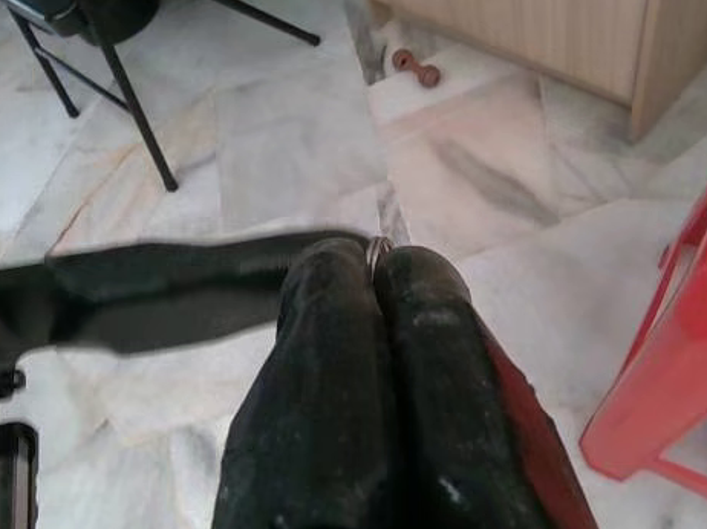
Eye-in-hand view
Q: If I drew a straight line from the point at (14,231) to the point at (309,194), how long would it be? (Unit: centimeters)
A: Roughly 69.3 cm in a straight line.
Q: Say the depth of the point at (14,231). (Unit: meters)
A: Maybe 1.313 m.
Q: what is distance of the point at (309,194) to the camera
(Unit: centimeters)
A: It's about 110.2 cm away.
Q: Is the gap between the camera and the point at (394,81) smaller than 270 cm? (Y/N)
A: Y
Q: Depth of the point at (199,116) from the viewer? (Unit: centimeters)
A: About 128.5 cm.
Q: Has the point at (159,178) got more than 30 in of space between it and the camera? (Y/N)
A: Y
